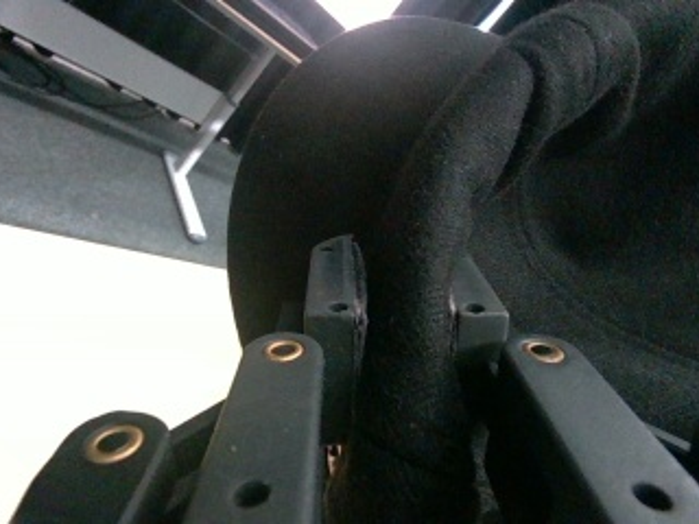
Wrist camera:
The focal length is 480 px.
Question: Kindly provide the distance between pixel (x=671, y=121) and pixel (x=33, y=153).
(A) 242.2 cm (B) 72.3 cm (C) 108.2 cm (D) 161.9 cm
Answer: D

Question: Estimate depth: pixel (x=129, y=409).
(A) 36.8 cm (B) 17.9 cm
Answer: A

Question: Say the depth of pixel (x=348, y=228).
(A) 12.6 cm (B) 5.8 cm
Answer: A

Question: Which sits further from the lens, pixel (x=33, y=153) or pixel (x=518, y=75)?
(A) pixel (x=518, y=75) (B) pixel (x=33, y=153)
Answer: B

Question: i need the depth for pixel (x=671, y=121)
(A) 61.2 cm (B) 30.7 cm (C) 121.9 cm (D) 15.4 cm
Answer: D

